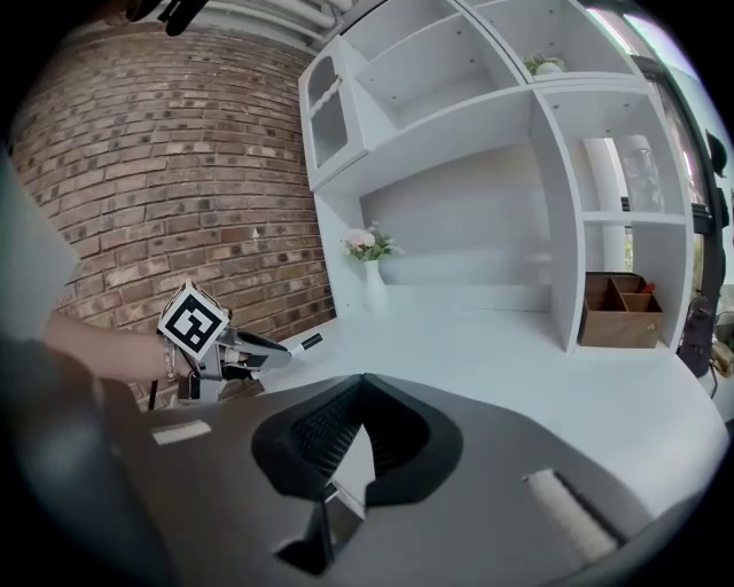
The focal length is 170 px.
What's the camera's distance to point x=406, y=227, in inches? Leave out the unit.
28.8
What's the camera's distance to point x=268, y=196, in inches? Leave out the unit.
23.2
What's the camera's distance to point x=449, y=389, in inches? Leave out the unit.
9.5
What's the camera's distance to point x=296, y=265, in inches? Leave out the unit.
27.5
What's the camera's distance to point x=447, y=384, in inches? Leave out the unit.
9.9
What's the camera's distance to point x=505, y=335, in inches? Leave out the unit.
13.3
